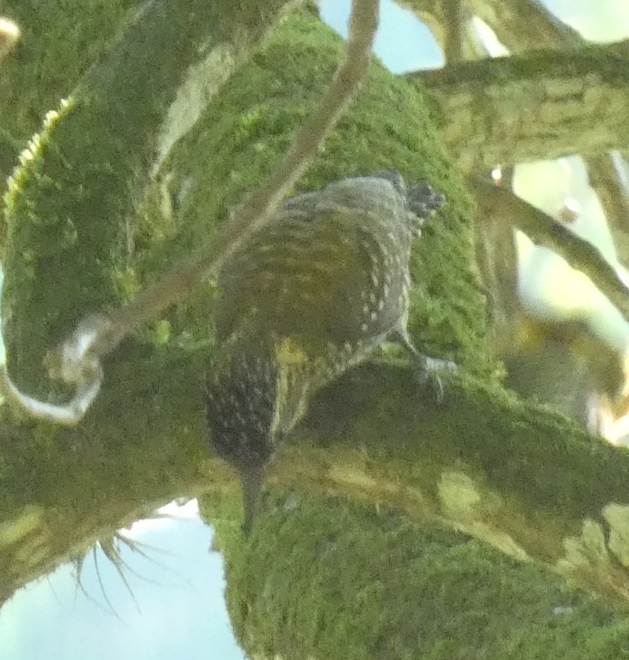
**Width across the woodpecker, please.
a) 3.6 centimeters
b) 14.0 centimeters
c) 7.1 centimeters
d) 27.5 centimeters**
c

**What distance is the woodpecker from the camera at?
a) 49.3 centimeters
b) 26.2 centimeters**
a

